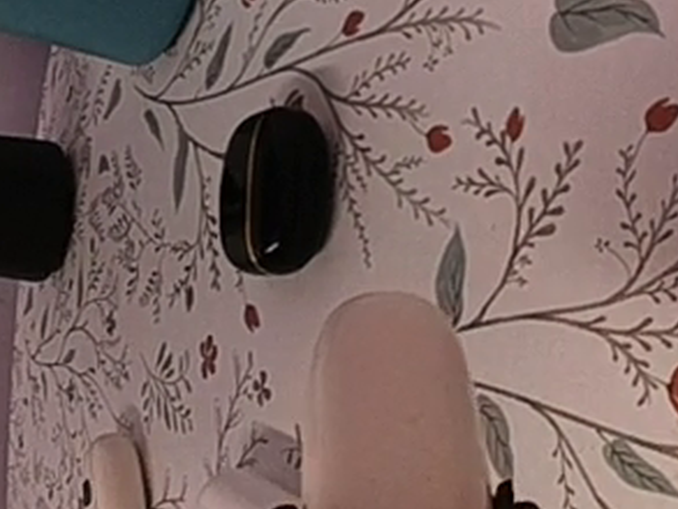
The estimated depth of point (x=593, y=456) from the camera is 0.157 metres.
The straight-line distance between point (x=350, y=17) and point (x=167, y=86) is 0.160 metres.
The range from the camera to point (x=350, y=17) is 0.245 metres.
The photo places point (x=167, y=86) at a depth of 0.378 metres.
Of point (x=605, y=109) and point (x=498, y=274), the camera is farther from point (x=498, y=274).
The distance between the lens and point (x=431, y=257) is 0.204 metres.
